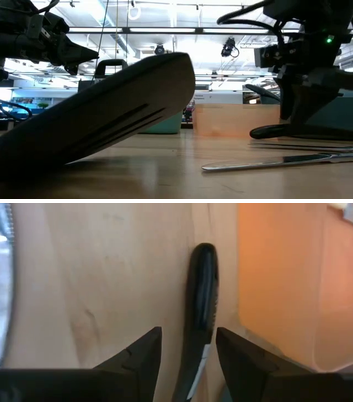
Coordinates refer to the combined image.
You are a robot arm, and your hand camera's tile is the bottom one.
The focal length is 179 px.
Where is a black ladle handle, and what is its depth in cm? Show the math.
Pixel: (201, 308)
Edge pixels: (184, 321), (214, 325)
Apparent span = sqrt((214 - 184)^2 + (325 - 321)^2) = 30 px
Actual span: about 2.0 cm
Depth = focal length * actual span / apparent span = 179 * 2.0 / 30 = 11.9 cm
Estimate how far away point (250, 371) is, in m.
0.07
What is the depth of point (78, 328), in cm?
11.4
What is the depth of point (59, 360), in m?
0.11
